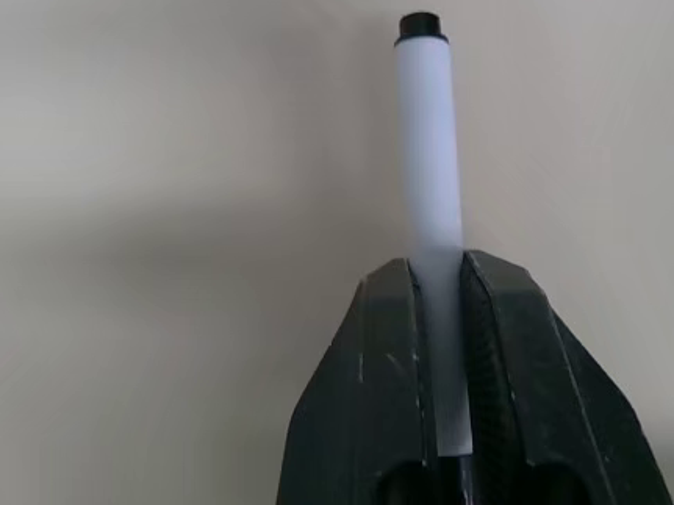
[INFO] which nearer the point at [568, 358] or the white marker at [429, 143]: The point at [568, 358]
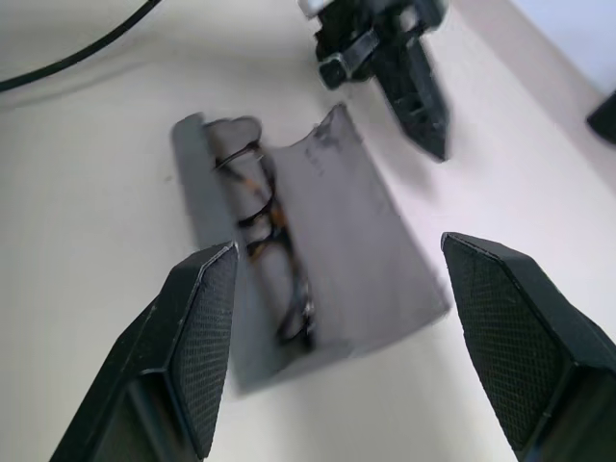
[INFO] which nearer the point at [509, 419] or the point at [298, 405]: The point at [509, 419]
